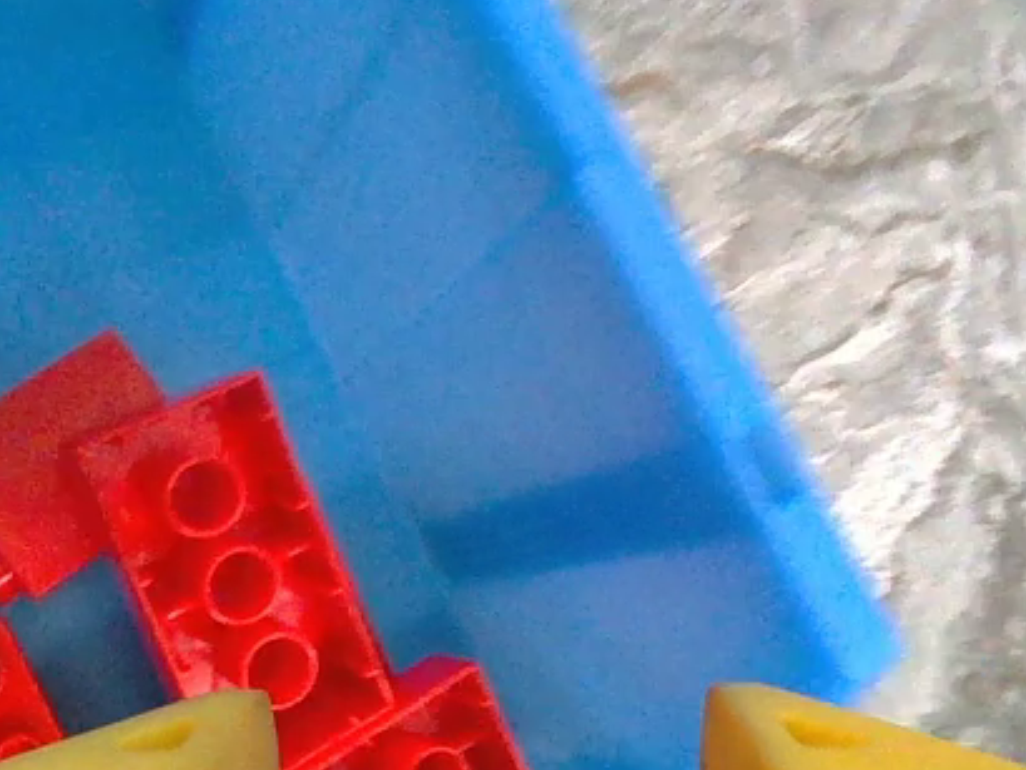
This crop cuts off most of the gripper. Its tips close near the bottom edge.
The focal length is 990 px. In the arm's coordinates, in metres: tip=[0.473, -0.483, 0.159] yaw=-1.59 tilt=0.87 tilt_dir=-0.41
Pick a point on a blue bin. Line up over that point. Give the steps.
Blue bin: at (661, 397)
Spot straight below the gripper: (285, 730)
Error right in the picture ≈ 0.035 m
Error up in the picture ≈ 0.045 m
Picture right, in the arm's axes = (cos(yaw), sin(yaw)) = (cos(-1.59), sin(-1.59)) = (-0.019, -1.000)
Picture up, in the arm's axes = (-sin(yaw), cos(yaw)) = (1.000, -0.019)
Move = error right * picture right + error up * picture up = 0.035 * (-0.019, -1.000) + 0.045 * (1.000, -0.019) = (0.044, -0.036) m
Target = tip + move = (0.473, -0.483) + (0.044, -0.036) = (0.517, -0.519) m
Distance to move = sqrt(0.044^2 + (-0.036)^2) = 0.057 m
Lined up to begin with (within 0.02 m)? 0.057 >= 0.02, so no
